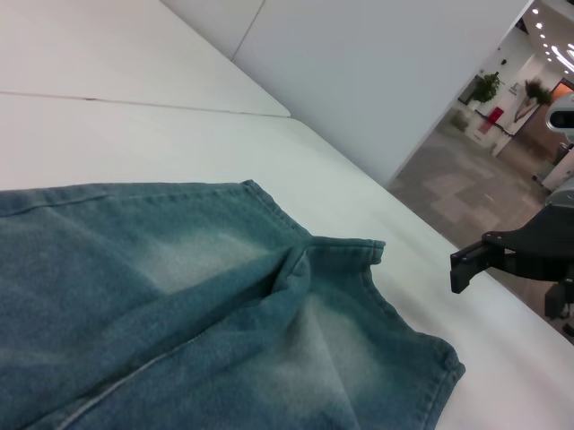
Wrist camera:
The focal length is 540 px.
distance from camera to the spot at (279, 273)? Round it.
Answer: About 17 inches.
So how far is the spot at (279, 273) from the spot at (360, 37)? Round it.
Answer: About 25 inches.
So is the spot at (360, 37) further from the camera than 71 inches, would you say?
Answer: Nope.
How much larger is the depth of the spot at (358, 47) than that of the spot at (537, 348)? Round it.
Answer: About 10 inches.
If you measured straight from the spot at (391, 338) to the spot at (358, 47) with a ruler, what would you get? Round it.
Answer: About 24 inches.
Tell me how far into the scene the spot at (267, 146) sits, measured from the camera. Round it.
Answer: About 30 inches.
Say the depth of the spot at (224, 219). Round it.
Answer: About 20 inches.
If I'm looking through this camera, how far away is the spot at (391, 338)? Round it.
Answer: About 19 inches.
